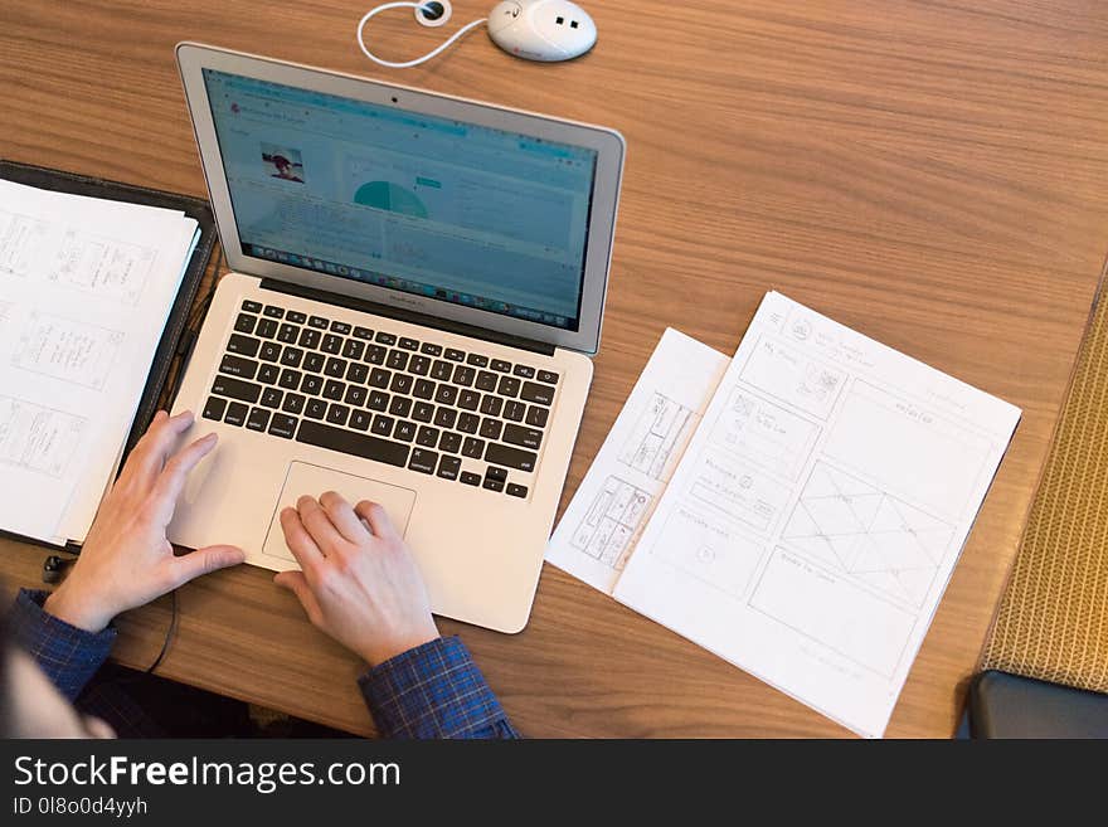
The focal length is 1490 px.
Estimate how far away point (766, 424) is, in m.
1.25
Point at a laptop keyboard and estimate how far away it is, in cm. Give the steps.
Pixel: (384, 398)
Endpoints: (223, 360), (543, 433)
Span in the image = sqrt((543 - 223)^2 + (433 - 360)^2) = 328 px
True span ≈ 27.4 cm
Depth = focal length * true span / span in the image = 1490 * 27.4 / 328 = 124.5 cm
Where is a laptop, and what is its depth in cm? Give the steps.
Pixel: (397, 315)
Endpoints: (351, 78), (452, 617)
Span in the image = sqrt((452 - 351)^2 + (617 - 78)^2) = 548 px
True span ≈ 44.9 cm
Depth = focal length * true span / span in the image = 1490 * 44.9 / 548 = 122.1 cm
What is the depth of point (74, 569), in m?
1.20
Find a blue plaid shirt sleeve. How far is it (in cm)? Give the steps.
Pixel: (433, 695)
Endpoints: (359, 680), (503, 709)
Span in the image = sqrt((503 - 359)^2 + (709 - 680)^2) = 147 px
True span ≈ 11.4 cm
Depth = focal length * true span / span in the image = 1490 * 11.4 / 147 = 115.6 cm
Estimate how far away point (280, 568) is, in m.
1.21
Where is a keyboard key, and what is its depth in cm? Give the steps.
Pixel: (353, 443)
Endpoints: (300, 429), (407, 457)
Span in the image = sqrt((407 - 300)^2 + (457 - 429)^2) = 111 px
True span ≈ 9.2 cm
Depth = focal length * true span / span in the image = 1490 * 9.2 / 111 = 123.5 cm
